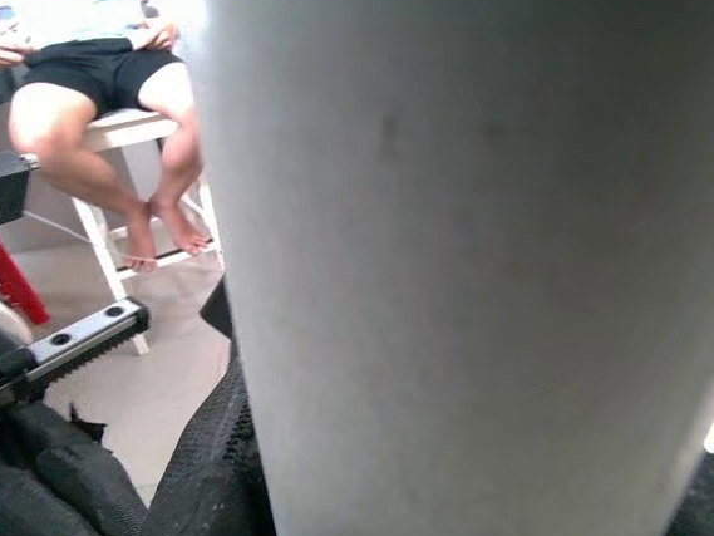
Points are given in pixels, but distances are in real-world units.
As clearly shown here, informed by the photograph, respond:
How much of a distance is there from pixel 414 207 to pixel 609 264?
18 millimetres

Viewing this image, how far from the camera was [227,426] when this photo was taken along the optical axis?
68 millimetres

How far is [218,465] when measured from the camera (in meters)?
0.06

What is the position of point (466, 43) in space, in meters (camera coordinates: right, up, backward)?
(0.009, 0.018, -0.040)

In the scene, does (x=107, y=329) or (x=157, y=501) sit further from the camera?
(x=107, y=329)

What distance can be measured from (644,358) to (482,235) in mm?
21

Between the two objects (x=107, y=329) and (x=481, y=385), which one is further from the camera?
(x=107, y=329)

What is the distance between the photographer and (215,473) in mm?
64

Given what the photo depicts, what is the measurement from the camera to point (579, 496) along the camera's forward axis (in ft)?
0.19

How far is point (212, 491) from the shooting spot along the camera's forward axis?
0.06 metres

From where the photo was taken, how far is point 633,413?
5.2 centimetres

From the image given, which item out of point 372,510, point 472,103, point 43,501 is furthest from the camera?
point 43,501

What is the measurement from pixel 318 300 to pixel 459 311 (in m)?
0.01

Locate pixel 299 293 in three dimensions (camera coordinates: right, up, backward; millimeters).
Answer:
(-6, -3, -53)

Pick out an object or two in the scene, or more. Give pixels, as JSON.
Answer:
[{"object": "white stool", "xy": [111, 126]}]

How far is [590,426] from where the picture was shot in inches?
2.07

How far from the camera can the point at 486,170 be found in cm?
4.2

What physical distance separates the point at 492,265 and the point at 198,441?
0.147 feet
